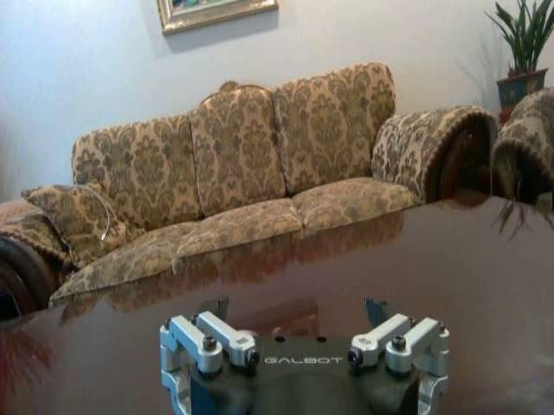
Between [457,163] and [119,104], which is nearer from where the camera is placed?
[457,163]

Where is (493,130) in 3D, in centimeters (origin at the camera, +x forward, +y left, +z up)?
(112.5, -86.5, 24.6)

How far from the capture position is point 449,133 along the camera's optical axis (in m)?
1.110

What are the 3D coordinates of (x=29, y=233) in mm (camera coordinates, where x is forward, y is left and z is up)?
(1170, 1053, -70)

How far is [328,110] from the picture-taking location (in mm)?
1656

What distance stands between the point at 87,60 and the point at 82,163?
1.901 ft

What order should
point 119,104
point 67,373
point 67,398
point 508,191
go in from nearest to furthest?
point 67,398, point 67,373, point 508,191, point 119,104

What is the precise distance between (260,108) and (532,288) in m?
1.497

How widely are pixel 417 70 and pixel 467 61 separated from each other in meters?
0.374

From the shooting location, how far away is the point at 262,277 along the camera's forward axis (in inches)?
24.60

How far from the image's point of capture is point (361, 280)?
50.8 cm

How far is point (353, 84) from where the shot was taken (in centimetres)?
166.6

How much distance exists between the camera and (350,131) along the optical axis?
1658mm

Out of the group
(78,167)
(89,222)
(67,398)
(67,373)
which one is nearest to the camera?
(67,398)

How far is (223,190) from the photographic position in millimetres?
1655

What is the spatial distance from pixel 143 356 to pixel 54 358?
0.211m

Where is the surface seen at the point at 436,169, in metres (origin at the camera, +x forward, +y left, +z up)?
(1.140, -0.640, 0.131)

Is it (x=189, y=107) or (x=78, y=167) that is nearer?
(x=78, y=167)

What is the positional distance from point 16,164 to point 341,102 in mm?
2194

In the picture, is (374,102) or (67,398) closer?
(67,398)

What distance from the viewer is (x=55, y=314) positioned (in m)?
0.729

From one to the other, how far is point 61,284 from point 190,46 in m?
1.309

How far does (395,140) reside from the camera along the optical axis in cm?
143.6
